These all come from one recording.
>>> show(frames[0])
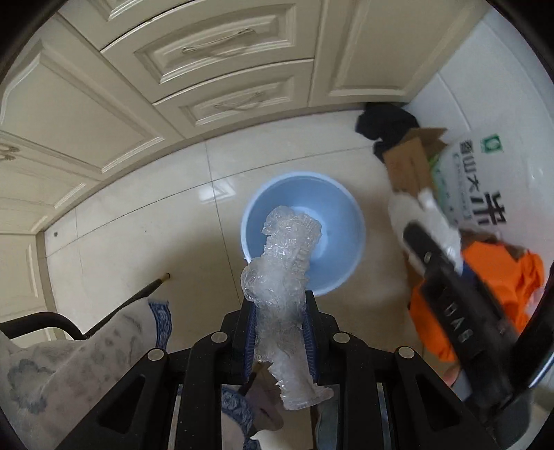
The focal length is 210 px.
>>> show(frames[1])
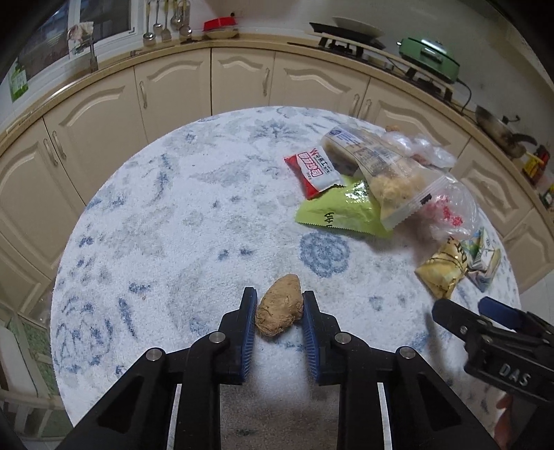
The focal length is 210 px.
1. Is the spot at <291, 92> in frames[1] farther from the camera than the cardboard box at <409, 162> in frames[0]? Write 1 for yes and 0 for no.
1
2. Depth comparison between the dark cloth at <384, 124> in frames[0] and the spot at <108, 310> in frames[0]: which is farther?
The spot at <108, 310> in frames[0]
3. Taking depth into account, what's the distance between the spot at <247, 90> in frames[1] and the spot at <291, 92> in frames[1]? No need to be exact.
0.24 metres
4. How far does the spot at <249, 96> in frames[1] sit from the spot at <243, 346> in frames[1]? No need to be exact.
1.07 metres
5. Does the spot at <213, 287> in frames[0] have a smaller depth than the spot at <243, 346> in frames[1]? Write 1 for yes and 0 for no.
0
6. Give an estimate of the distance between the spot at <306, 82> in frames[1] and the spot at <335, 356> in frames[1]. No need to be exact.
0.90 metres
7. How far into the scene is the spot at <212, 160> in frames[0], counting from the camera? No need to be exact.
0.66 metres
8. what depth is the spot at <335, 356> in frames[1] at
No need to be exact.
0.07 metres
